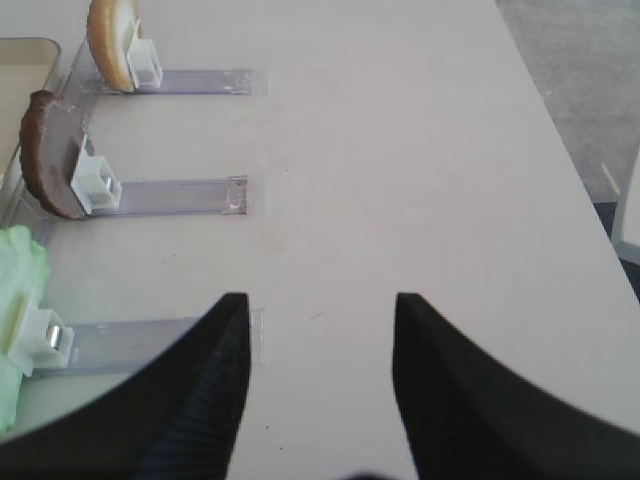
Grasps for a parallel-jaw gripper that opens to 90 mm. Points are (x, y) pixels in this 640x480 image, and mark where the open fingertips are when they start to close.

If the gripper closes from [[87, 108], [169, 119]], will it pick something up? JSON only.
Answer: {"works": false, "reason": "misses"}

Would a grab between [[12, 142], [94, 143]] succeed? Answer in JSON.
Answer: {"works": true}

